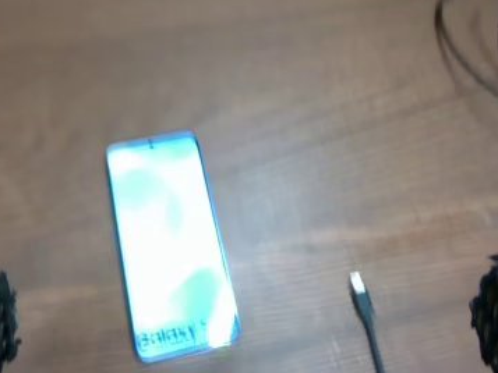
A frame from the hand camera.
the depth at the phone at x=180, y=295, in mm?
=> 333 millimeters
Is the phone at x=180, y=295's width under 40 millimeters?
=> no
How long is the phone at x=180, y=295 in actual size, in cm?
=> 16.6 centimeters
